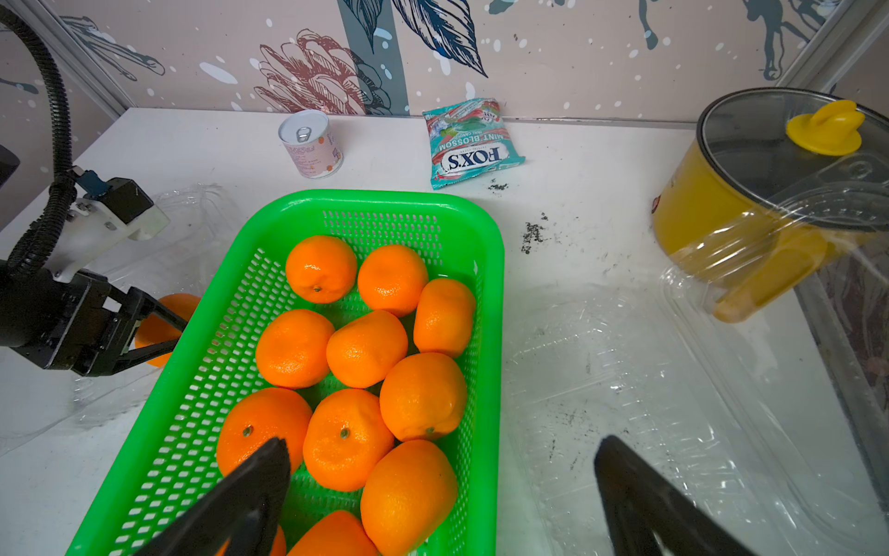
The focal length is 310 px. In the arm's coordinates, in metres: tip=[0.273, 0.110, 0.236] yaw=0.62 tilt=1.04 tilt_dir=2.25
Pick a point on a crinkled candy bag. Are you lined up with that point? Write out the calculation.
Crinkled candy bag: at (473, 149)
Going straight down, the gripper lands at: (464, 475)
Gap right in the image ≈ 0.023 m
Gap up in the image ≈ 0.379 m
Image right, in the arm's axes = (cos(yaw), sin(yaw)) = (cos(0.62), sin(0.62)) = (0.814, 0.581)
Image up, in the arm's axes = (-sin(yaw), cos(yaw)) = (-0.581, 0.814)
Move = gap right · image right + gap up · image up = 0.023 · (0.814, 0.581) + 0.379 · (-0.581, 0.814) = (-0.201, 0.322) m
New position = tip + move = (0.273, 0.110) + (-0.201, 0.322) = (0.072, 0.432) m
Length of the move = √((-0.201)² + 0.322²) = 0.380 m
Lined up (within 0.02 m)? 0.380 ≥ 0.02, so no
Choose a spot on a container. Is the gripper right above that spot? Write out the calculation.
Container: at (760, 209)
Going straight down, the gripper lands at: (464, 475)
Gap right in the image ≈ 0.249 m
Gap up in the image ≈ 0.174 m
Image right, in the arm's axes = (cos(yaw), sin(yaw)) = (cos(0.62), sin(0.62)) = (0.814, 0.581)
Image up, in the arm's axes = (-sin(yaw), cos(yaw)) = (-0.581, 0.814)
Move = gap right · image right + gap up · image up = 0.249 · (0.814, 0.581) + 0.174 · (-0.581, 0.814) = (0.102, 0.286) m
New position = tip + move = (0.273, 0.110) + (0.102, 0.286) = (0.375, 0.396) m
Length of the move = √(0.102² + 0.286²) = 0.304 m
Lined up (within 0.02 m)? 0.304 ≥ 0.02, so no
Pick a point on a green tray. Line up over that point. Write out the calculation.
Green tray: at (162, 473)
Going straight down, the gripper lands at: (464, 475)
Gap right in the image ≈ -0.231 m
Gap up in the image ≈ -0.001 m
Image right, in the arm's axes = (cos(yaw), sin(yaw)) = (cos(0.62), sin(0.62)) = (0.814, 0.581)
Image up, in the arm's axes = (-sin(yaw), cos(yaw)) = (-0.581, 0.814)
Move = gap right · image right + gap up · image up = -0.231 · (0.814, 0.581) + (-0.001) · (-0.581, 0.814) = (-0.187, -0.135) m
New position = tip + move = (0.273, 0.110) + (-0.187, -0.135) = (0.086, -0.025) m
Length of the move = √((-0.187)² + (-0.135)²) = 0.231 m
Lined up to begin with (within 0.02 m)? 0.231 ≥ 0.02, so no
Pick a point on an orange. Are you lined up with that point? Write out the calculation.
Orange: at (350, 439)
Going straight down, the gripper lands at: (464, 475)
Gap right in the image ≈ -0.092 m
Gap up in the image ≈ 0.023 m
Image right, in the arm's axes = (cos(yaw), sin(yaw)) = (cos(0.62), sin(0.62)) = (0.814, 0.581)
Image up, in the arm's axes = (-sin(yaw), cos(yaw)) = (-0.581, 0.814)
Move = gap right · image right + gap up · image up = -0.092 · (0.814, 0.581) + 0.023 · (-0.581, 0.814) = (-0.088, -0.035) m
New position = tip + move = (0.273, 0.110) + (-0.088, -0.035) = (0.185, 0.075) m
Length of the move = √((-0.088)² + (-0.035)²) = 0.095 m
Lined up (within 0.02 m)? 0.095 ≥ 0.02, so no
